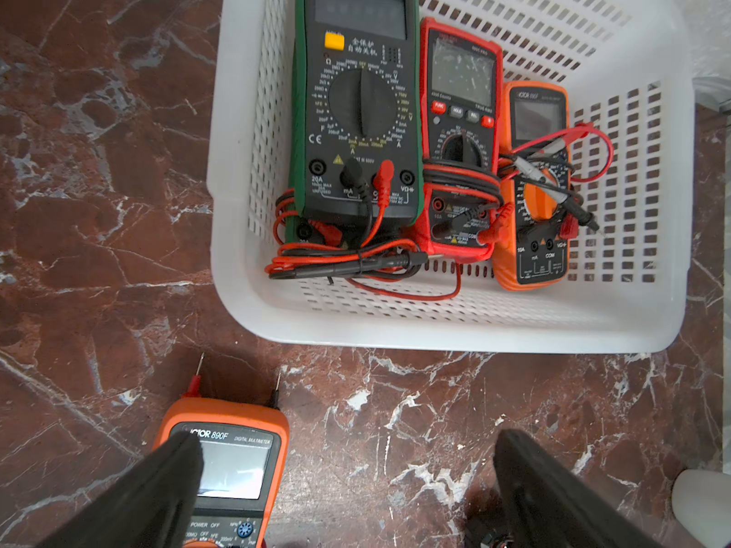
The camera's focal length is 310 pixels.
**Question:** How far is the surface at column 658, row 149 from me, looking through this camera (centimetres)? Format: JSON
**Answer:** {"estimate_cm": 27.9}

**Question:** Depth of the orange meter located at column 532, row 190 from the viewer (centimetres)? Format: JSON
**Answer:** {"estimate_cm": 28.6}

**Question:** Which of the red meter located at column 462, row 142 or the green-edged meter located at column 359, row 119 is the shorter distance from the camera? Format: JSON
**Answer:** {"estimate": "green-edged meter"}

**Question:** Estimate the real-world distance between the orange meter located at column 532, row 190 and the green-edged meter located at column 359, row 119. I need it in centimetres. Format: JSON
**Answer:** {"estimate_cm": 18.2}

